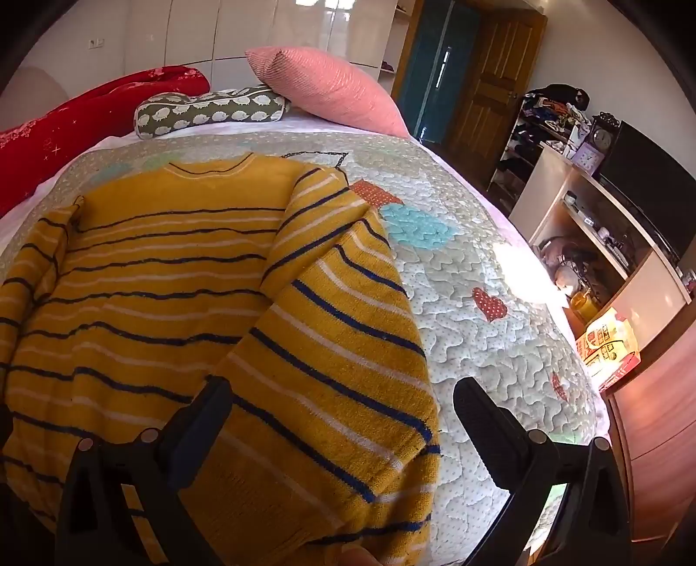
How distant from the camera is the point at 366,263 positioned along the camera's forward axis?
0.198 m

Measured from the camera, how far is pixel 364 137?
52.2cm

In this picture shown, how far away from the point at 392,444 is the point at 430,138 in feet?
11.366

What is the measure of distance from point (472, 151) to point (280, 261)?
2829 mm

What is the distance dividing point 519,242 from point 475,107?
273.1 cm

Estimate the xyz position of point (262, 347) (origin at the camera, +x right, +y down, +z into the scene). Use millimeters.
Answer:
(-48, 29, 155)

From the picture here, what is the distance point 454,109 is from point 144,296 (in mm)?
3396

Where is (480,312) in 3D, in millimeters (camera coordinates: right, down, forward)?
(128, 12, 226)

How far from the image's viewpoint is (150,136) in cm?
43.7

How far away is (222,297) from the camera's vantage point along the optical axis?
182 mm

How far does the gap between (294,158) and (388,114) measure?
0.358m

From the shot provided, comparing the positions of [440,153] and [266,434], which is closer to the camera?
[266,434]

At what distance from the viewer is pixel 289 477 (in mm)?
114

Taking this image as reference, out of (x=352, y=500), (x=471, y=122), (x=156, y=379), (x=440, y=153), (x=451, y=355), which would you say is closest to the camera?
(x=352, y=500)

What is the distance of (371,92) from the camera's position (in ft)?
1.627

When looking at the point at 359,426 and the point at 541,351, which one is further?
the point at 541,351

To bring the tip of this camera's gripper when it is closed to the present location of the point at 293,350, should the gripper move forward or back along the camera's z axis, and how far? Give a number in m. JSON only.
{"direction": "forward", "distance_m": 0.027}

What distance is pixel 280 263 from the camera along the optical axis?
189mm

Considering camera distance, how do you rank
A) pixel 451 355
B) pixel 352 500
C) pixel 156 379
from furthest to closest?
pixel 451 355
pixel 156 379
pixel 352 500

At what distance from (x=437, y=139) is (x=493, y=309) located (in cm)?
334.1

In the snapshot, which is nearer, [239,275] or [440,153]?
[239,275]

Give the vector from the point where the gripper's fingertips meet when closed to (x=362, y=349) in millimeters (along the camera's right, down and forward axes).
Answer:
(10, -7, 31)

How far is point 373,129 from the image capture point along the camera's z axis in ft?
1.930

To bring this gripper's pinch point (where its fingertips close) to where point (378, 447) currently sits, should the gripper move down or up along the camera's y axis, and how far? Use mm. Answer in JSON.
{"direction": "down", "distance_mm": 41}

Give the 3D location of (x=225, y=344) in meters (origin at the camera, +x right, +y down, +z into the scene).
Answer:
(-0.075, 0.029, 0.158)

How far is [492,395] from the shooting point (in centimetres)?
17.1

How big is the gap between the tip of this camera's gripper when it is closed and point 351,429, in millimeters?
33
